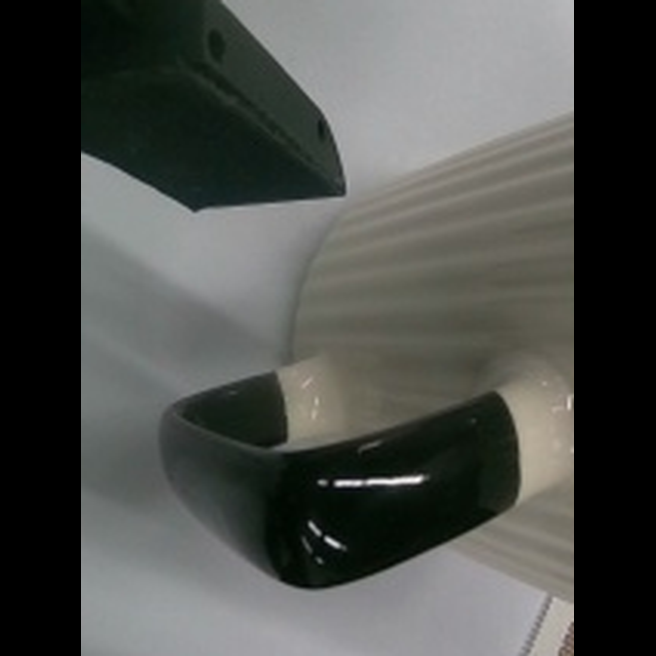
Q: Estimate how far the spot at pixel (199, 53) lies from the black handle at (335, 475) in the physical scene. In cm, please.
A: The 3D distance between the black handle at (335, 475) and the spot at pixel (199, 53) comes to 4.1 cm.
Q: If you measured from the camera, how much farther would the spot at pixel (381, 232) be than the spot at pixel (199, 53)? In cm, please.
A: Along the optical axis, the spot at pixel (381, 232) is offset behind the spot at pixel (199, 53) by 6.0 cm.
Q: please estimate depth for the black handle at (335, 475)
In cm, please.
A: The depth at the black handle at (335, 475) is 6.3 cm.
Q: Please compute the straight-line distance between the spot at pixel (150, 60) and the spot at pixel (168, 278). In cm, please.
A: distance from the spot at pixel (150, 60) to the spot at pixel (168, 278) is roughly 7.5 cm
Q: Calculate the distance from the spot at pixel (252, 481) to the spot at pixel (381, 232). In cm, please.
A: Going straight from the spot at pixel (252, 481) to the spot at pixel (381, 232) covers 6.9 cm.
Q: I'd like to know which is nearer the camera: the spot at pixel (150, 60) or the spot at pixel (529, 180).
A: Comparing the spot at pixel (150, 60) and the spot at pixel (529, 180), the smaller distance from the camera belongs to the spot at pixel (150, 60).
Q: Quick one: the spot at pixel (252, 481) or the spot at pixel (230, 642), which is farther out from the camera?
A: Between the spot at pixel (230, 642) and the spot at pixel (252, 481), the greater distance from the camera belongs to the spot at pixel (230, 642).
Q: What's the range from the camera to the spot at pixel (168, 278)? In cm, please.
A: Seen from the camera, the spot at pixel (168, 278) lies at a depth of 13.7 cm.
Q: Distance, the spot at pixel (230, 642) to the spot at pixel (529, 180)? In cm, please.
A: Measured point to point, the spot at pixel (230, 642) and the spot at pixel (529, 180) are 11.3 cm apart.
